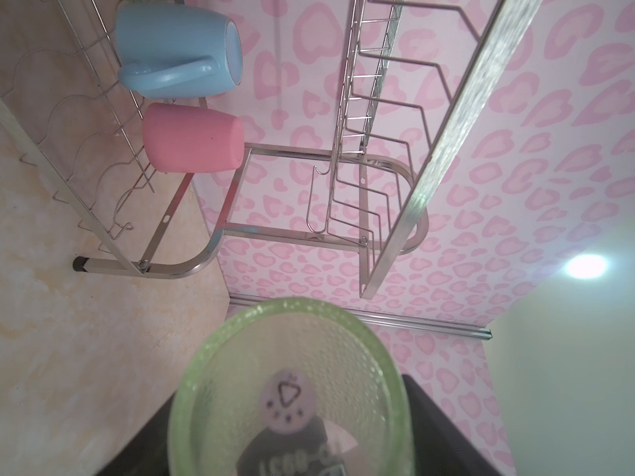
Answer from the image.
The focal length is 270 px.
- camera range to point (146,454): 60 mm
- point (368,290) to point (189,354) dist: 556 mm
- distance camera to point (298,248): 758 mm
